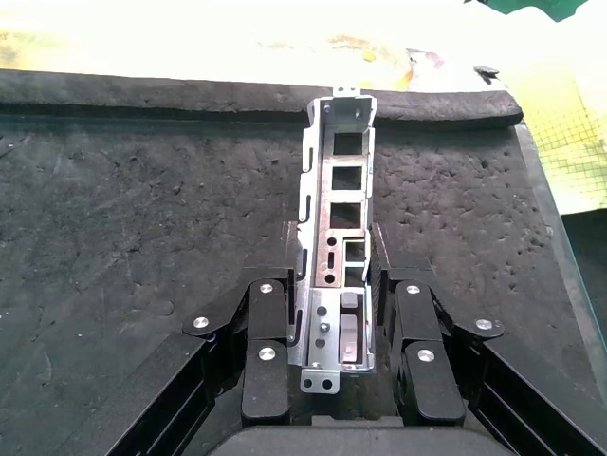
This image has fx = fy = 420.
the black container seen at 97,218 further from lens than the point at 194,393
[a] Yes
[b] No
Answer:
[a] Yes
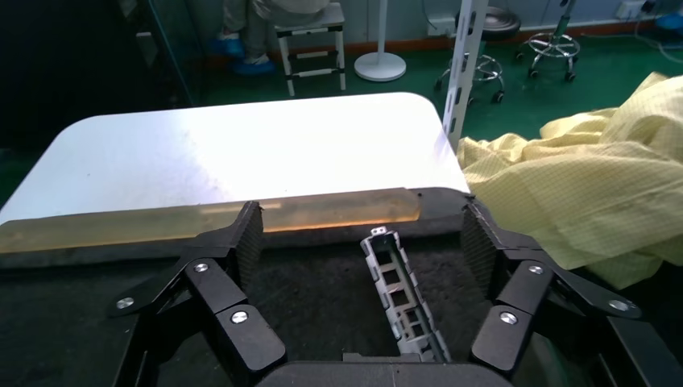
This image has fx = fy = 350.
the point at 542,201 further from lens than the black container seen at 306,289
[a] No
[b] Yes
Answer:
[b] Yes
